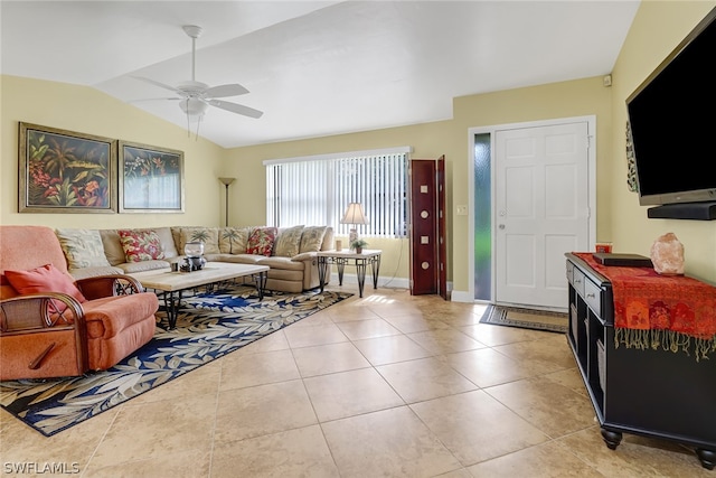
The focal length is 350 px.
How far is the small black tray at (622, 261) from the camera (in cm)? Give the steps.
Edges: (593, 258), (651, 261)
Physical size ≈ 32.6 cm
Size in the image = √((651 − 593)² + (261 − 258)²) = 58 px
Depth = focal length × physical size ÷ size in the image = 350 × 32.6 ÷ 58 = 196.7 cm
